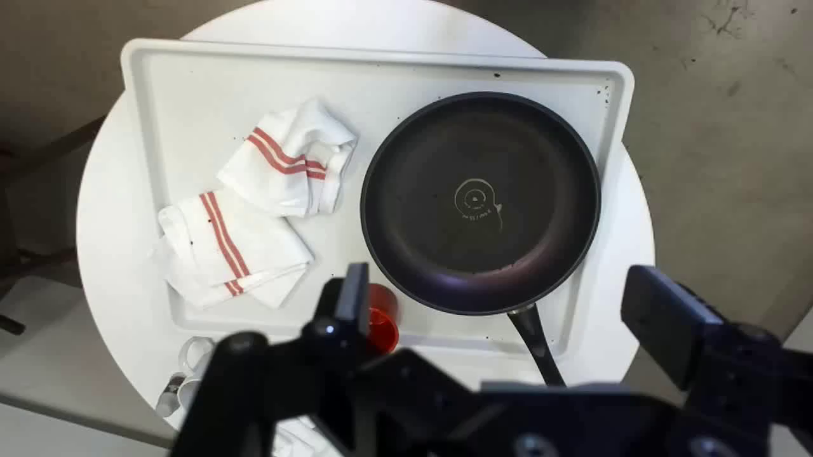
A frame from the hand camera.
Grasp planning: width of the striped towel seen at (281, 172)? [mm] 141 millimeters
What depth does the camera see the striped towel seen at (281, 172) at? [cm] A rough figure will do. 59 centimeters
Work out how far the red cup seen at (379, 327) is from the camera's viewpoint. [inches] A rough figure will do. 28 inches
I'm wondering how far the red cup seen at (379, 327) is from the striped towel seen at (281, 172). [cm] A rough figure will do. 28 centimeters
